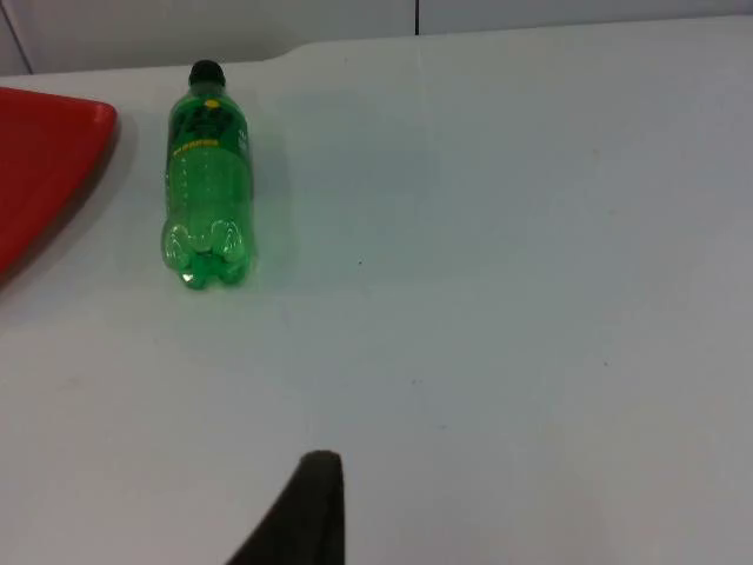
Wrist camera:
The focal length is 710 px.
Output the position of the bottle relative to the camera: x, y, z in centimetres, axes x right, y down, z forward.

(-11.4, -4.3, 48.8)

